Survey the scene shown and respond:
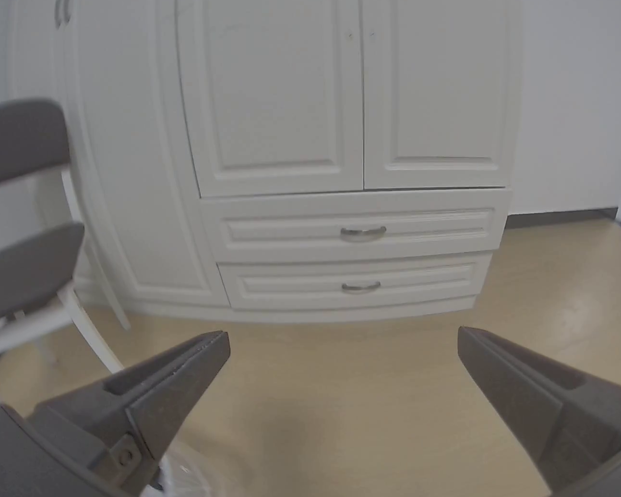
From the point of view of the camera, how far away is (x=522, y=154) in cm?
92.8

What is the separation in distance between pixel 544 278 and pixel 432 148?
2.827 ft

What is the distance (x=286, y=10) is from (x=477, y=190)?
1.955 feet

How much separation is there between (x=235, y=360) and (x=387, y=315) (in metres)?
0.48

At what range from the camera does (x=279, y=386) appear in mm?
629

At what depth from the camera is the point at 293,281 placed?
2.307 ft

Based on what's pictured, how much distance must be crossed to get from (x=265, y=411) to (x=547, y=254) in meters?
1.37

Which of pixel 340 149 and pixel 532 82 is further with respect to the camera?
pixel 532 82

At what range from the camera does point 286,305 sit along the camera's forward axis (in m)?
0.76

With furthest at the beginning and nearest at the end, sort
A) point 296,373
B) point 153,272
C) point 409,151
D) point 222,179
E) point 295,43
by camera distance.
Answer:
point 153,272, point 296,373, point 222,179, point 409,151, point 295,43

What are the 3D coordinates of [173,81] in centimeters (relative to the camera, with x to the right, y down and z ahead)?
(-31.8, -35.4, 44.3)

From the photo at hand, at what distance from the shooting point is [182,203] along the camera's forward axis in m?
0.60

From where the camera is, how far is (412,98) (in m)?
0.43

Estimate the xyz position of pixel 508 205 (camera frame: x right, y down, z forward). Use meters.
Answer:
(0.520, -0.098, 0.527)

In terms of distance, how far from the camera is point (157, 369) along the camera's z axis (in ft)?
0.21

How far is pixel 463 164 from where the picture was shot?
0.50 metres

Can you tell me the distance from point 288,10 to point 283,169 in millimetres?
339

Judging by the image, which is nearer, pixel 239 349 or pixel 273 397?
pixel 273 397

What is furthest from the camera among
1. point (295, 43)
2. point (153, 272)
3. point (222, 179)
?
point (153, 272)

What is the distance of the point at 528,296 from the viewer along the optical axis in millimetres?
745

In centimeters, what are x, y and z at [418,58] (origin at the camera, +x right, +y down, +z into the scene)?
(21.7, -38.4, 38.6)

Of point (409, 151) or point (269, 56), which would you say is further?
point (409, 151)

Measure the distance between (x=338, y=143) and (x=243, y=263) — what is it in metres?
0.40
